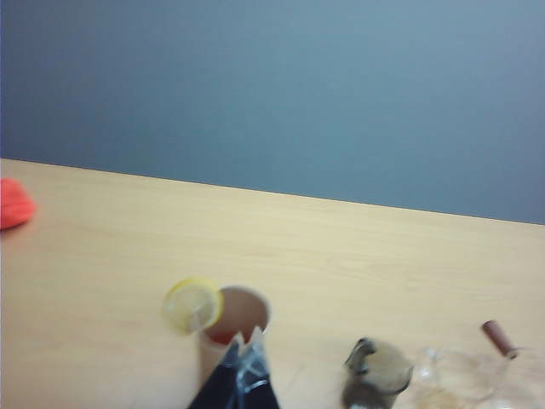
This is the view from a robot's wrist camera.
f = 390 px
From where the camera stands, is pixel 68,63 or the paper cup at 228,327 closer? The paper cup at 228,327
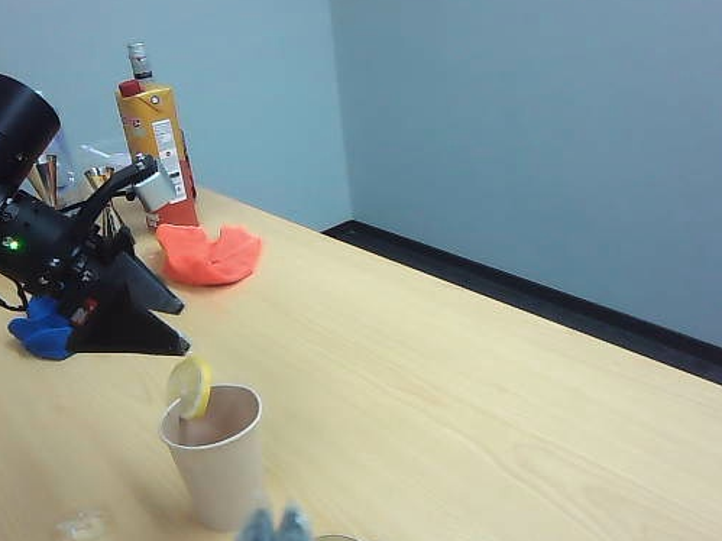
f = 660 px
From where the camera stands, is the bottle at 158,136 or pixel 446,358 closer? Pixel 446,358
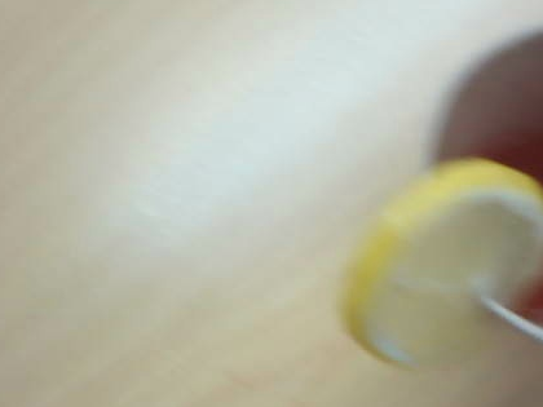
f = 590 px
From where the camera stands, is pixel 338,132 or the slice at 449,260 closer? The slice at 449,260
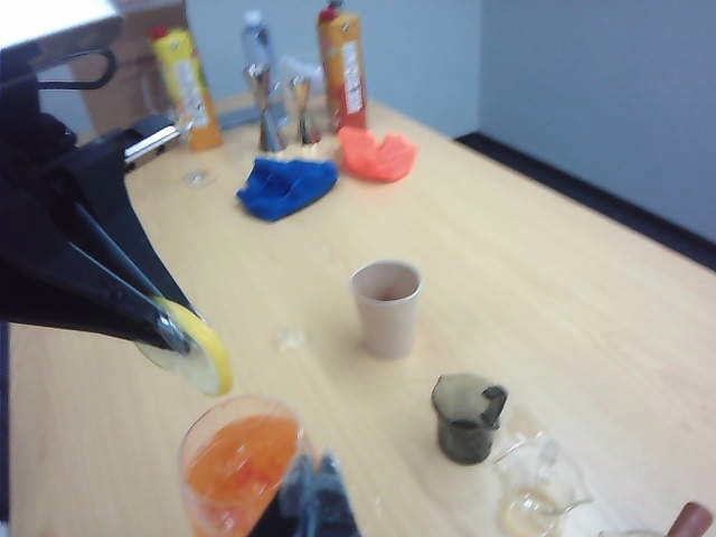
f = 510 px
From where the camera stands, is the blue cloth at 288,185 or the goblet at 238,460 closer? The goblet
